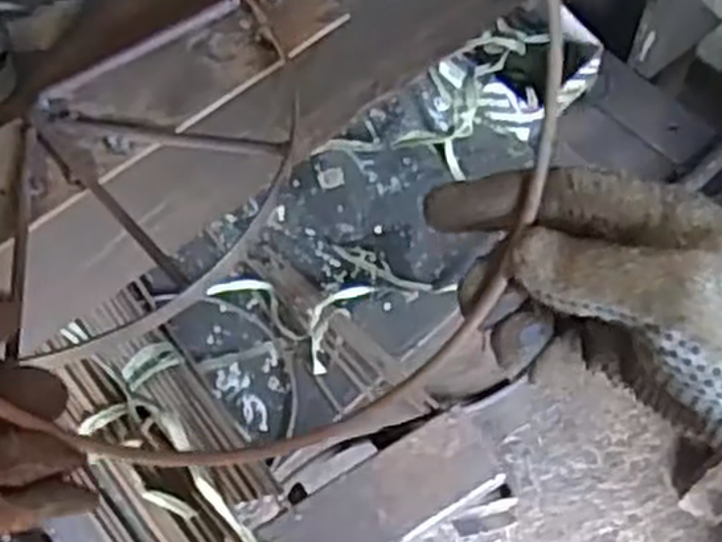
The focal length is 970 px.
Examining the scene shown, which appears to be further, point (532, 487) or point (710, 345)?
point (532, 487)

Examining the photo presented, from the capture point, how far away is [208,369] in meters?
0.985

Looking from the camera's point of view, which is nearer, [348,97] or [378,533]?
[348,97]

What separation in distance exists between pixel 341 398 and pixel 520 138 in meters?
0.359

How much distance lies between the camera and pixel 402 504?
1015mm

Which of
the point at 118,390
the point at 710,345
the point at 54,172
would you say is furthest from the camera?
the point at 118,390

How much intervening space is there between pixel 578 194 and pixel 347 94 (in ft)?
0.996

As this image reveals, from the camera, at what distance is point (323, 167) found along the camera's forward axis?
42.75 inches

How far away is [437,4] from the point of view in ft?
2.007

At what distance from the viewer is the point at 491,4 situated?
67.0 centimetres

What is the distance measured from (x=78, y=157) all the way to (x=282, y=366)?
0.573 m

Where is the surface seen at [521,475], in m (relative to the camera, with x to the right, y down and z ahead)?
(0.220, 0.279, 1.303)

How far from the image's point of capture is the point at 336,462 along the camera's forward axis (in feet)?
3.427

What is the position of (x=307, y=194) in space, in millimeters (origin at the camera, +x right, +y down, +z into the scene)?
(-57, -83, 1072)

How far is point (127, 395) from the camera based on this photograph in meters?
0.957

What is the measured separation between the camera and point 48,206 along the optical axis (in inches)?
16.54

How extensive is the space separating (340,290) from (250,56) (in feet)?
1.882

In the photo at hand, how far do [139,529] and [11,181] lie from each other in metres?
0.561

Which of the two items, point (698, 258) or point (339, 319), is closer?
point (698, 258)

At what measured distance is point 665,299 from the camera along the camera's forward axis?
308mm

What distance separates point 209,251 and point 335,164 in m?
0.168

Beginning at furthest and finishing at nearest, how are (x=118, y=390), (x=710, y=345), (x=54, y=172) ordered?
(x=118, y=390) → (x=54, y=172) → (x=710, y=345)

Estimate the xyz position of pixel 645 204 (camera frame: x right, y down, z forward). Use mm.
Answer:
(100, -24, 336)
